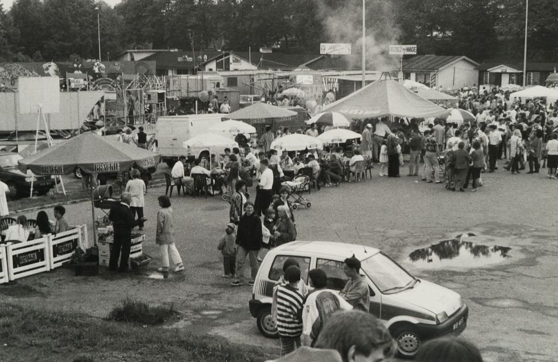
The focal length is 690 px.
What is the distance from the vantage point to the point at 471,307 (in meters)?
11.2

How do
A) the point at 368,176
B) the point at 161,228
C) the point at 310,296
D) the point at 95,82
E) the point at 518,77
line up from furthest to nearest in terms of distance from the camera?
the point at 518,77
the point at 95,82
the point at 368,176
the point at 161,228
the point at 310,296

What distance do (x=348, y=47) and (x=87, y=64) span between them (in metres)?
24.5

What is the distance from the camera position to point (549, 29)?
242 feet

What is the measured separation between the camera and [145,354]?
904 centimetres

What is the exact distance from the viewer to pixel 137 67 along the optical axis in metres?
54.6

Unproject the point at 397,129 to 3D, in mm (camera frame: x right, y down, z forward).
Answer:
(5049, -2221, 29531)

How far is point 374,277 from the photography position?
9727 millimetres

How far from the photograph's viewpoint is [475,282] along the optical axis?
495 inches

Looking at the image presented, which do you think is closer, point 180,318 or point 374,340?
point 374,340

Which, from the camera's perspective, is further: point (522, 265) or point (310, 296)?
point (522, 265)

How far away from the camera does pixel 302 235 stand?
1617 centimetres

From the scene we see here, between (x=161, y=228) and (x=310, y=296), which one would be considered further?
(x=161, y=228)

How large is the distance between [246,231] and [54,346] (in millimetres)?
4293

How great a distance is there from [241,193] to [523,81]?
48996 millimetres

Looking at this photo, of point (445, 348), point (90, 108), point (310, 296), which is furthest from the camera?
point (90, 108)

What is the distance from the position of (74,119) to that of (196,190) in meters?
11.2

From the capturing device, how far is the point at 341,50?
184 feet

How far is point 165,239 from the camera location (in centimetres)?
1318

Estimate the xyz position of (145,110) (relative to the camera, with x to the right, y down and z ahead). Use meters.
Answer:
(-8.65, -4.59, 44.79)

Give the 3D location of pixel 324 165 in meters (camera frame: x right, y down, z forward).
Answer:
(1.52, -0.51, 22.95)

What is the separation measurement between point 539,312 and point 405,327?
2.89m

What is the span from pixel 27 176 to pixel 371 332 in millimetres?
20486
